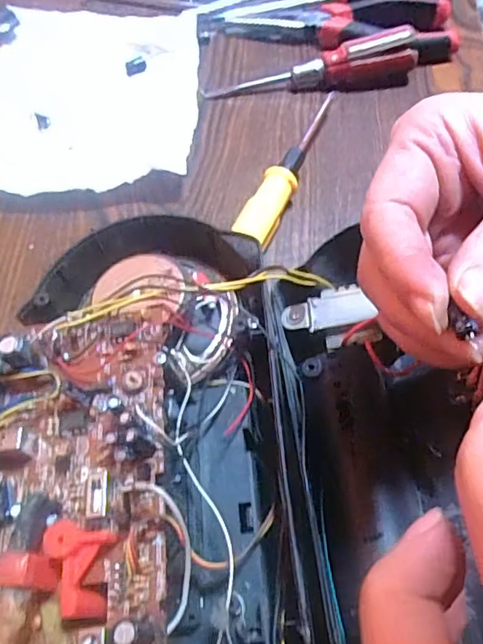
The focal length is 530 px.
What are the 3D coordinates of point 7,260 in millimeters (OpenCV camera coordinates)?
(-122, -30, 299)

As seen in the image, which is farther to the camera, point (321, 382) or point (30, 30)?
point (30, 30)

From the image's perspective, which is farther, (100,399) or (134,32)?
(134,32)

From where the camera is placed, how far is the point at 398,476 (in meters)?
0.192

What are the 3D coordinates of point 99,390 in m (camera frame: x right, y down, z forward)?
(-0.049, 0.025, 0.190)

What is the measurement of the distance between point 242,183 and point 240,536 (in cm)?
21.3

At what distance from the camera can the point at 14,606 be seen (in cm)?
14.0

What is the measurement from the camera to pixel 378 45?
361 mm

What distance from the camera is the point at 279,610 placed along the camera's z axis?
172mm

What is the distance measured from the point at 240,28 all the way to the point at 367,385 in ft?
0.994

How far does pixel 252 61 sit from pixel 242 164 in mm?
100

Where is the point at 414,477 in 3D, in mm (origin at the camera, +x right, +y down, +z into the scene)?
(66, 59, 191)

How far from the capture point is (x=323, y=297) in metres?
0.239

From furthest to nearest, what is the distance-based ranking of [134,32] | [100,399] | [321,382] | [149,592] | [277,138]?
[134,32]
[277,138]
[321,382]
[100,399]
[149,592]

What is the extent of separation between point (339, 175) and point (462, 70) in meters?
0.141

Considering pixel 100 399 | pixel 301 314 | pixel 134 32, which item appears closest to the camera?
pixel 100 399

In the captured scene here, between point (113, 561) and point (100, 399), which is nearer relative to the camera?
point (113, 561)

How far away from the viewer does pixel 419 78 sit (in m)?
0.377

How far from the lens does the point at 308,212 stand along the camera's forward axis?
0.317 m

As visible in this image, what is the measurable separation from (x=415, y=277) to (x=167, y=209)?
0.713 ft

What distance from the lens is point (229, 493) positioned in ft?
0.639

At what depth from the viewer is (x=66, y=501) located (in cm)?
17.2

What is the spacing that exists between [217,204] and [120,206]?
5.5cm
